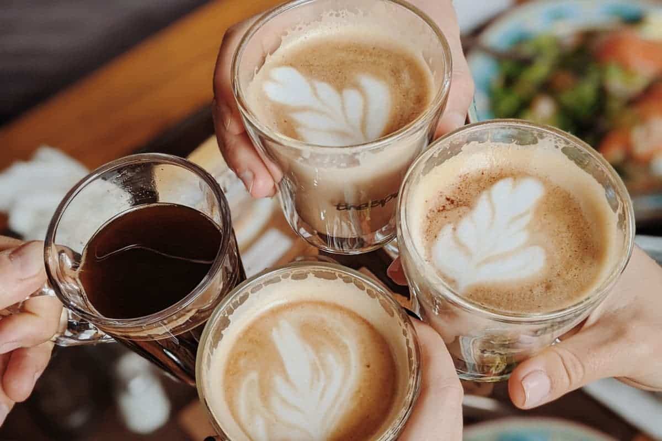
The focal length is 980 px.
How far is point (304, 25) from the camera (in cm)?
41.8
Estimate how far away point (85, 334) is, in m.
0.421
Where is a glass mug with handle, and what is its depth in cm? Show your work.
Pixel: (511, 241)
Opposite edges: (459, 375), (553, 128)
Span in pixels = sqrt((553 - 459)**2 + (375 - 128)**2) = 264 px
True span ~ 10.0 cm
Depth = focal length * true span / span in pixels = 980 * 10.0 / 264 = 37.1 cm
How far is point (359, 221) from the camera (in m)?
0.415
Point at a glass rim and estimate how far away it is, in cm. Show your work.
Pixel: (491, 311)
Opposite edges: (398, 208), (632, 242)
Span in pixels = sqrt((632 - 398)**2 + (242 - 208)**2) = 236 px
True span ~ 8.5 cm
Depth = focal length * true span / span in pixels = 980 * 8.5 / 236 = 35.3 cm
